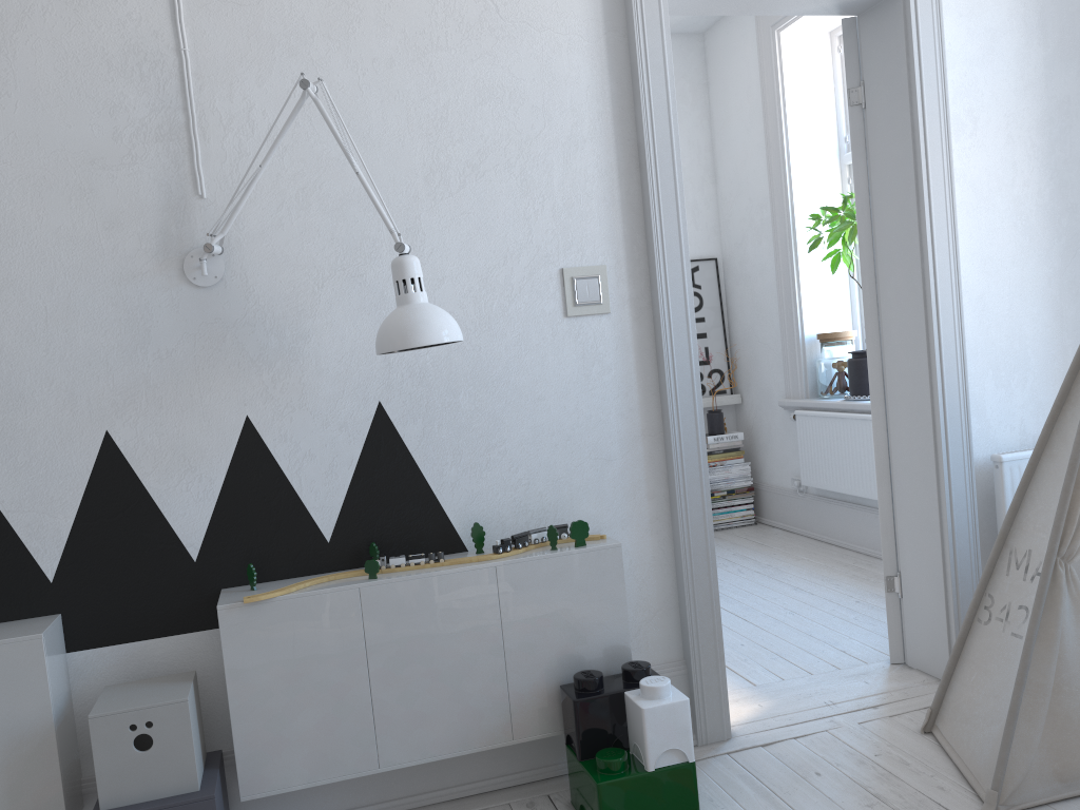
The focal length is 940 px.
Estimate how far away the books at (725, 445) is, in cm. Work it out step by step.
Edge pixels: (707, 447), (743, 444)
Real size: about 21.2 cm
Apparent size = sqrt((743 - 707)^2 + (447 - 444)^2) = 36 px
Depth = focal length * real size / apparent size = 940 * 21.2 / 36 = 553.6 cm
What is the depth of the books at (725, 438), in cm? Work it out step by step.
Edge pixels: (706, 442), (743, 435)
Real size: about 22.1 cm
Apparent size = sqrt((743 - 706)^2 + (442 - 435)^2) = 38 px
Depth = focal length * real size / apparent size = 940 * 22.1 / 38 = 546.7 cm
